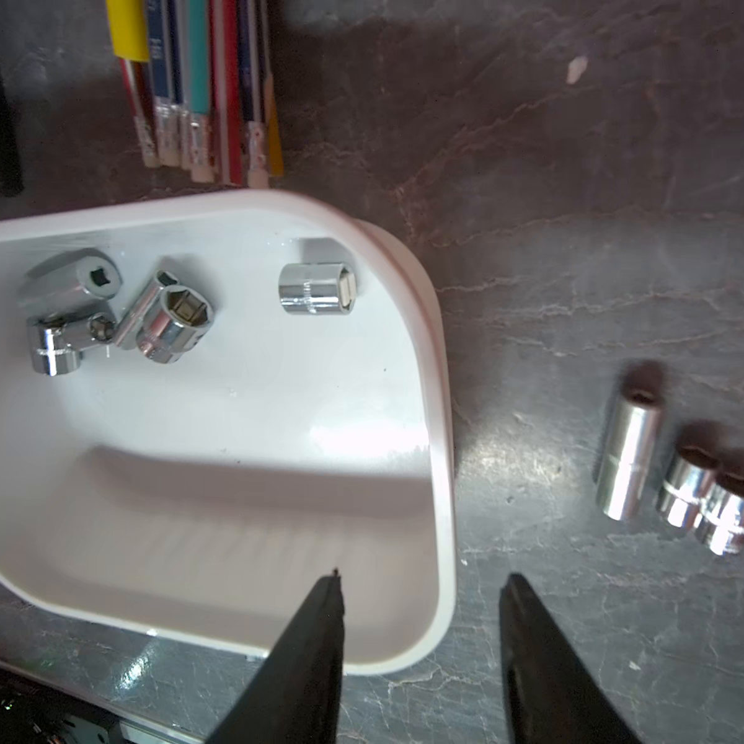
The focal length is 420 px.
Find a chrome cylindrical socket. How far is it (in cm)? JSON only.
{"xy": [689, 478], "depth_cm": 15.6}
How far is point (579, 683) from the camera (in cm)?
6.4
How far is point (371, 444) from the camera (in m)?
0.203
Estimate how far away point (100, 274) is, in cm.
20.2
